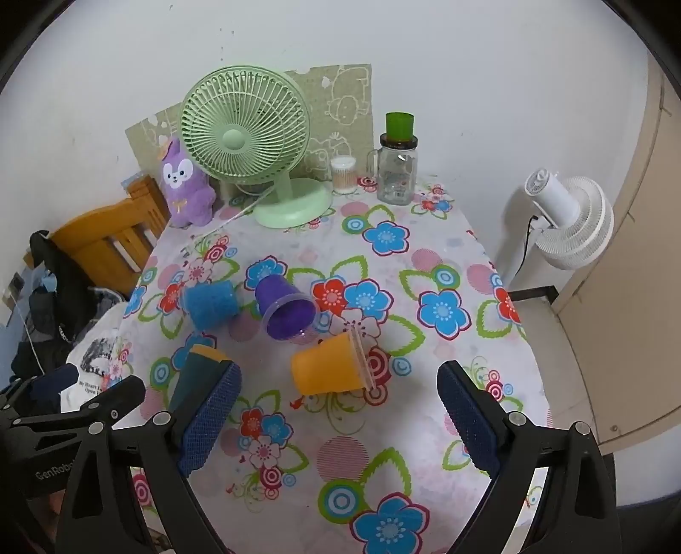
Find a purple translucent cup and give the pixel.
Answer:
(285, 311)

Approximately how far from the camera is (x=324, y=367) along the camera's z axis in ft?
0.867

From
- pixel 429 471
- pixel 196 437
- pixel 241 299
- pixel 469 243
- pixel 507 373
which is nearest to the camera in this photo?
pixel 196 437

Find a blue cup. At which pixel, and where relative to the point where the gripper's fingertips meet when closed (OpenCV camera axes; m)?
[211,305], offset (-0.180, -0.017, 0.208)

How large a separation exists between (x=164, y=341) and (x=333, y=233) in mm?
360

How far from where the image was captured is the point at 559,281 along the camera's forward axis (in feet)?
3.467

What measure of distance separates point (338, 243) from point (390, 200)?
0.515ft

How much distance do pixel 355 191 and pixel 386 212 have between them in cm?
10.7

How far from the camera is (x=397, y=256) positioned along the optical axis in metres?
0.428

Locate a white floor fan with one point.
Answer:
(566, 217)

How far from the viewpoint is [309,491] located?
9.04 inches

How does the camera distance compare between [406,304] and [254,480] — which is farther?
[406,304]

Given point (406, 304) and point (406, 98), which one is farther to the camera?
point (406, 98)

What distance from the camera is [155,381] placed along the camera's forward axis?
1.050 ft

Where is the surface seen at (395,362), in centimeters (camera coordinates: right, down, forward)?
(7.2, 9.0, 31.9)

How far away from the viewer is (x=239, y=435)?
0.274 metres

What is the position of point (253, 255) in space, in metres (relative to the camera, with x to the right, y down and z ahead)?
(-0.157, -0.067, 0.464)

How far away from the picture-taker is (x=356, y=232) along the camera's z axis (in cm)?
47.6

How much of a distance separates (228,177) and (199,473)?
1.478 ft

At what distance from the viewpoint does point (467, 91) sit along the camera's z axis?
418 millimetres
